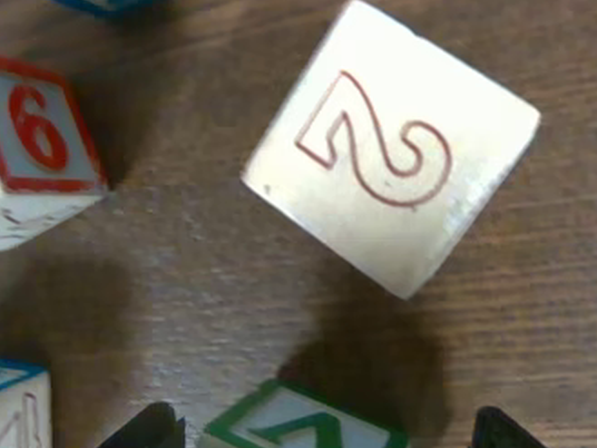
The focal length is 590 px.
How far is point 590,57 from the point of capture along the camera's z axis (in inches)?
3.79

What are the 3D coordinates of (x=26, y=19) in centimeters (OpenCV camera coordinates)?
(-6.2, -4.7, 13.5)

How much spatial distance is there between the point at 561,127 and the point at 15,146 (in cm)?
9.6

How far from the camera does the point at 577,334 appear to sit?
0.099 metres

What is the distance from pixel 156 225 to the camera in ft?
0.414

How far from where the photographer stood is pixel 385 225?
0.257 feet

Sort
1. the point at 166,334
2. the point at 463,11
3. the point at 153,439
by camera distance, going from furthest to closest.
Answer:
the point at 166,334, the point at 463,11, the point at 153,439

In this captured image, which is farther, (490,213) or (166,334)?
(166,334)

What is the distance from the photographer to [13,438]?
125 mm

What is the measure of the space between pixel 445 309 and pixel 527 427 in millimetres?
25

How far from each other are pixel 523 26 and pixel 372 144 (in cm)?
4.3

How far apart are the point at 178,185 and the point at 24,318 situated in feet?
0.169

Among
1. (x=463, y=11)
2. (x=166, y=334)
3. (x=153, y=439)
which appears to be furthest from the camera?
(x=166, y=334)

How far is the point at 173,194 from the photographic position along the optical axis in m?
0.124

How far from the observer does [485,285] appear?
0.104 metres

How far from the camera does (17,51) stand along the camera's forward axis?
136 millimetres

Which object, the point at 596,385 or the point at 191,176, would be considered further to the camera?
the point at 191,176

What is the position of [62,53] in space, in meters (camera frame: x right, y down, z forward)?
(-0.052, -0.038, 0.132)

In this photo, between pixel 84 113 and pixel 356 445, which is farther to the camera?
pixel 84 113

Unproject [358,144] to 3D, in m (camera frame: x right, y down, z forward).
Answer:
(0.008, -0.011, 0.079)

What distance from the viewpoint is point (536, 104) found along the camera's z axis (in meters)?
0.099

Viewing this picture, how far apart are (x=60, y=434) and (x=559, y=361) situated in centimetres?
10.9
